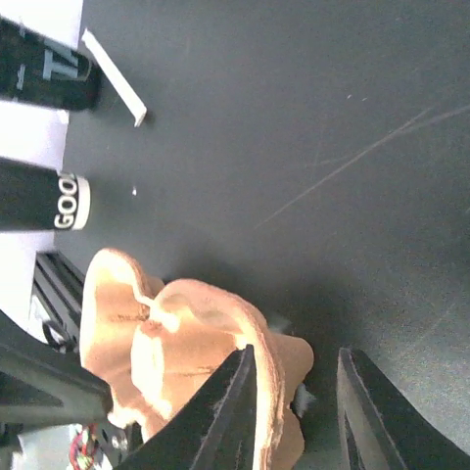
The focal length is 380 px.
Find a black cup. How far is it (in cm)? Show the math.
Pixel: (23, 196)
Opposite edges: (33, 164), (33, 229)
Span in pixels = 229 - 164 = 65 px
Actual span ≈ 6.7 cm
Depth = focal length × actual span / span in pixels = 380 × 6.7 / 65 = 39.2 cm
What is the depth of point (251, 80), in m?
0.229
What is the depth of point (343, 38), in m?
0.180
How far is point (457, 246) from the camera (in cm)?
13.8
